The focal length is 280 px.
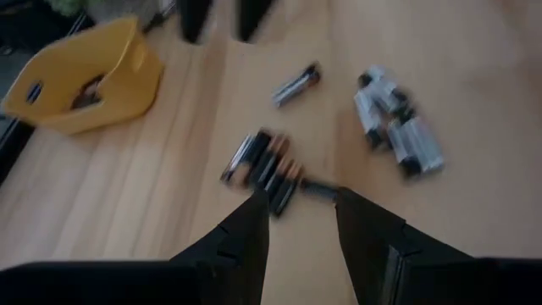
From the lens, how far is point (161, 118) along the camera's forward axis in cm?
28.7

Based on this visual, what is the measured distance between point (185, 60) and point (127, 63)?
80 mm

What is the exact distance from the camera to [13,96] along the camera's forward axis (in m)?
0.294

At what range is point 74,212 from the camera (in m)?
0.258

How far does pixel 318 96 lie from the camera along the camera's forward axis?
0.770 ft

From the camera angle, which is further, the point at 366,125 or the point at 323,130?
the point at 323,130

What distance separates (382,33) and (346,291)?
8.54 inches

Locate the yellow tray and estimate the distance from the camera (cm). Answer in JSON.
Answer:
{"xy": [85, 76], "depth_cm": 35.2}

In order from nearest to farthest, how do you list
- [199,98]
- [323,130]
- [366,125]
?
[366,125], [323,130], [199,98]

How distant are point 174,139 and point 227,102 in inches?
2.47

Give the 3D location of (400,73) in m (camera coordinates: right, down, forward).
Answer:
(0.103, -0.066, 0.220)

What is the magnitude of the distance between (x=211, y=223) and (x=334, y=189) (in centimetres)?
9.5

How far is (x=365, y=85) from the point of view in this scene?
214 millimetres

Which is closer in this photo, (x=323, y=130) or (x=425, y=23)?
(x=323, y=130)

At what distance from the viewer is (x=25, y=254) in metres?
0.250

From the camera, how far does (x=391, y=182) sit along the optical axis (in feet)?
0.588

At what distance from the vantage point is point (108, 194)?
255 millimetres

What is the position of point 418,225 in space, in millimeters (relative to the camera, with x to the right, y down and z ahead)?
(87, 42, 162)
